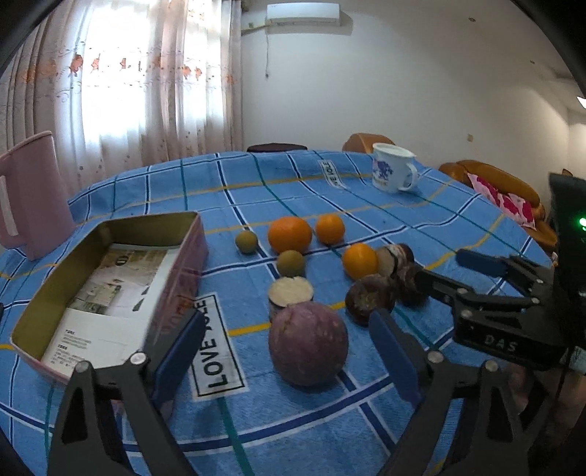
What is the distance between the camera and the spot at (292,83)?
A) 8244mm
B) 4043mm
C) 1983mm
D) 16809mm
C
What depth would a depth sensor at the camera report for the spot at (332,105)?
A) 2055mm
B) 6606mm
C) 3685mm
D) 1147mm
A
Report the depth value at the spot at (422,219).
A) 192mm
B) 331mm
B
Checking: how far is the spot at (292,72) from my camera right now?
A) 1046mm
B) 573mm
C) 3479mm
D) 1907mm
D
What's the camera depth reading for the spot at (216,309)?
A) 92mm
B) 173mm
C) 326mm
B
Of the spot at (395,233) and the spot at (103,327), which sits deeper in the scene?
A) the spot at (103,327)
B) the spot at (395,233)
B
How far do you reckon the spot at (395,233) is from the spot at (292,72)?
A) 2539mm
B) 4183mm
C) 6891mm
A
